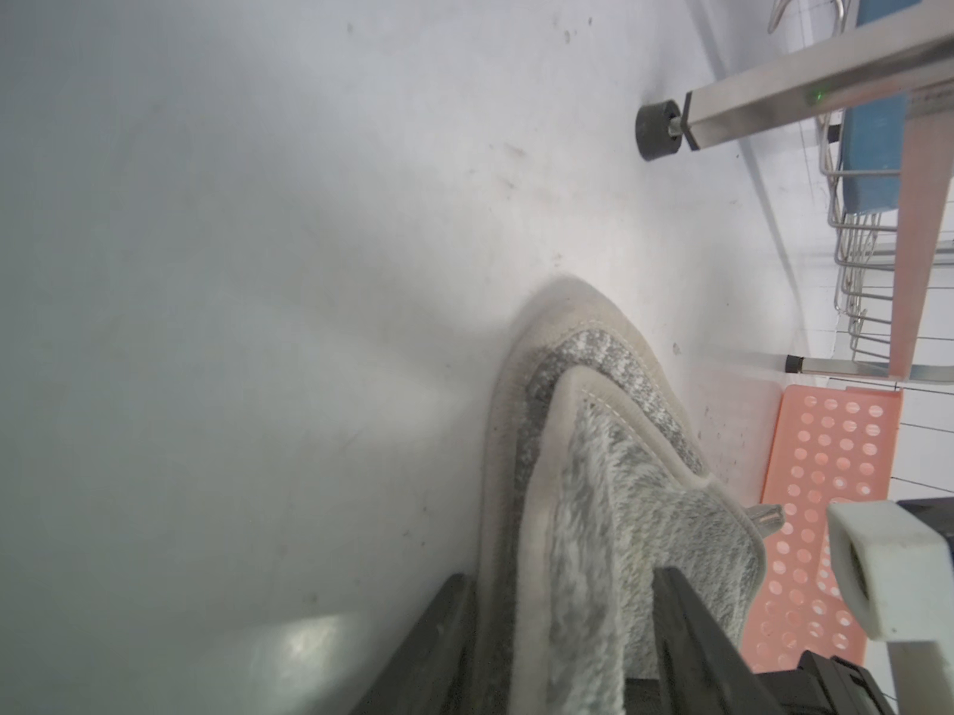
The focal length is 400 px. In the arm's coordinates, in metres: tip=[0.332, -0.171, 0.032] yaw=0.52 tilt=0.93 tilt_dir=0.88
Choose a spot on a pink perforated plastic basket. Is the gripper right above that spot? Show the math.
Pink perforated plastic basket: at (833, 445)
Where the gripper would land: (524, 574)
Gap right in the picture ≈ 0.308 m
Gap up in the picture ≈ -0.054 m (as if seen from straight overhead; perspective puts the point's pixel above the landing spot)
Picture right, in the arm's axes = (cos(yaw), sin(yaw)) = (cos(0.52), sin(0.52)) = (0.868, 0.497)
Picture up, in the arm's axes = (-sin(yaw), cos(yaw)) = (-0.497, 0.868)
Move = gap right × picture right + gap up × picture up = 0.308 × (0.868, 0.497) + (-0.054) × (-0.497, 0.868) = (0.294, 0.106) m
New position = tip + move = (0.332, -0.171) + (0.294, 0.106) = (0.626, -0.065) m
Distance to move = √(0.294² + 0.106²) = 0.313 m
Lined up (within 0.02 m)? 0.313 ≥ 0.02, so no
